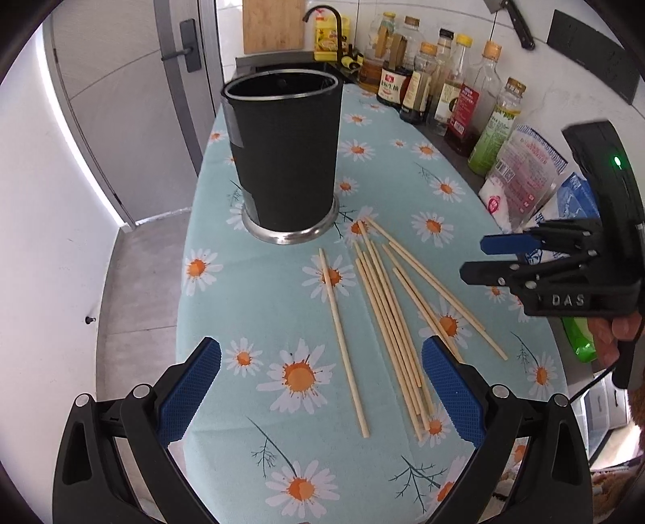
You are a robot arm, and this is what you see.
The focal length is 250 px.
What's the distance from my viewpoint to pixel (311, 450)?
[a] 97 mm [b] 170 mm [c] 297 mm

b

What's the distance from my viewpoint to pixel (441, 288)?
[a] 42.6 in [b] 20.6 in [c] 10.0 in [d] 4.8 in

c

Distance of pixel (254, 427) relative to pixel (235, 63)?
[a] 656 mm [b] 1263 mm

b

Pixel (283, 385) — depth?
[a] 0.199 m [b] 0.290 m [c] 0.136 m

a

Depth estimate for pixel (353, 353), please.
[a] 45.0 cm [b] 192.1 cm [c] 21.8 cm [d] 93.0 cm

c

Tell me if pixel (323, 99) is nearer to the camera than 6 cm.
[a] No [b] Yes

a

